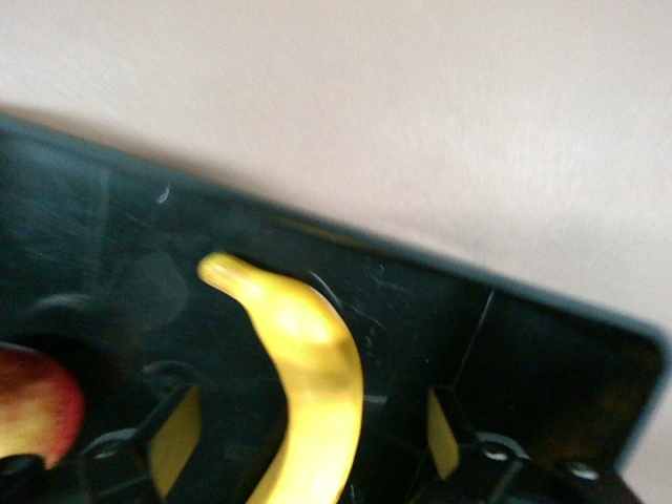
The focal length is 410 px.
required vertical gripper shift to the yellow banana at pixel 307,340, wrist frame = up by 2.3 cm
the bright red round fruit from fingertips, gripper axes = left by 11.8 cm, up by 0.2 cm and forward by 0.9 cm
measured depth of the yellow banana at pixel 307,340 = 18.0 cm
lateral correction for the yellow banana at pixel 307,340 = left by 0.4 cm
